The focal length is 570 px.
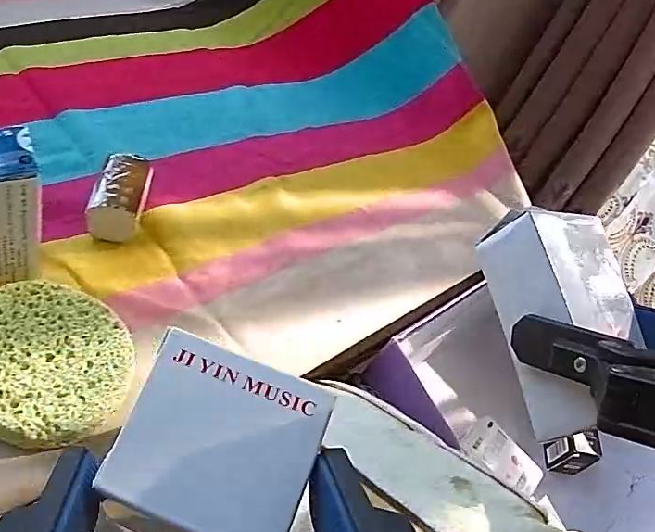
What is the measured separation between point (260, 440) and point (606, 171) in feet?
3.64

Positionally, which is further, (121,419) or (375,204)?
(375,204)

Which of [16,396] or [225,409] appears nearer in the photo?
[225,409]

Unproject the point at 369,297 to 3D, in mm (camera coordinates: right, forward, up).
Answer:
(25, 342, -19)

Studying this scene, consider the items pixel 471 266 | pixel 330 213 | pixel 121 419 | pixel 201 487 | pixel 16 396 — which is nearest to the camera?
pixel 201 487

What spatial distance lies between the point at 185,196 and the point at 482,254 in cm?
18.6

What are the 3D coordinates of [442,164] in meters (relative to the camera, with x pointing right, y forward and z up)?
(0.105, 0.502, 0.090)

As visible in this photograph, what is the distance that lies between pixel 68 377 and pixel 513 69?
1.12 m

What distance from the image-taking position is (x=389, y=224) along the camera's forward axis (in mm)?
403

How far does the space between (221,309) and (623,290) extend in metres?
0.20

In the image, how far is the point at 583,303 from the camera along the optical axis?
21.0 centimetres

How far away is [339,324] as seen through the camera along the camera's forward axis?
1.040 ft

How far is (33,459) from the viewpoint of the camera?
19.6cm

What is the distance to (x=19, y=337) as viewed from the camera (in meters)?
0.21

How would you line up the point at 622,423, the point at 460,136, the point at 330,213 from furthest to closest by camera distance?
the point at 460,136 > the point at 330,213 > the point at 622,423

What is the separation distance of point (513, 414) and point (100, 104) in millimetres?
398

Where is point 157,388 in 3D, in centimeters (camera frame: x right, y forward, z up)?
(-3.5, 11.2, -2.5)

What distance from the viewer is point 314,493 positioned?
0.381 ft

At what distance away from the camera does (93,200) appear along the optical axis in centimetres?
27.4

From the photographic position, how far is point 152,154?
1.152 feet

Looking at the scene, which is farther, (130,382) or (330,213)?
(330,213)

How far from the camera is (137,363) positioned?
246 millimetres

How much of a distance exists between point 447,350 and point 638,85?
0.77 metres
